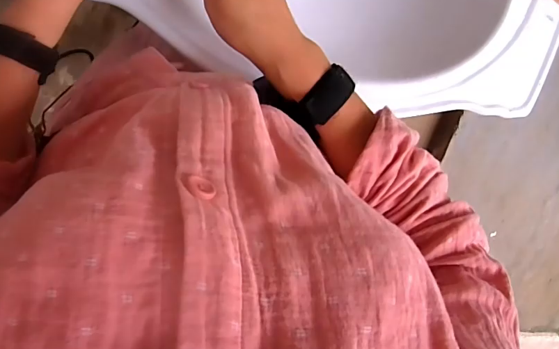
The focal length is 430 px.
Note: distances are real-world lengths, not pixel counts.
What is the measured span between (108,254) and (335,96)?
0.212 m

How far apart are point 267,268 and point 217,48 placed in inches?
11.14

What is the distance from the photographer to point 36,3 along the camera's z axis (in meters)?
0.258

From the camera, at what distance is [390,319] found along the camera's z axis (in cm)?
17.8

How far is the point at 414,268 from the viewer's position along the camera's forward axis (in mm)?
204

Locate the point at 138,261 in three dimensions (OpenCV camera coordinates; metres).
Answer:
(-0.055, 0.035, 0.160)

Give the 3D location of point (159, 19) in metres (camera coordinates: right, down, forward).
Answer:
(-0.110, -0.148, 0.377)

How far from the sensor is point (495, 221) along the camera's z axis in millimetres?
1482

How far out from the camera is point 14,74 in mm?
268

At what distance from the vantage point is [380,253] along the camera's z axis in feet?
0.644

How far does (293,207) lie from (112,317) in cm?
9.8

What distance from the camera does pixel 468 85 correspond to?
0.461m

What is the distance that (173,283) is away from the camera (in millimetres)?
160

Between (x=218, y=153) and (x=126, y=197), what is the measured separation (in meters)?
0.059

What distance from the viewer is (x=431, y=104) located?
1.541 ft

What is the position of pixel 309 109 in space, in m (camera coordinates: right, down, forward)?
(0.022, -0.047, 0.309)
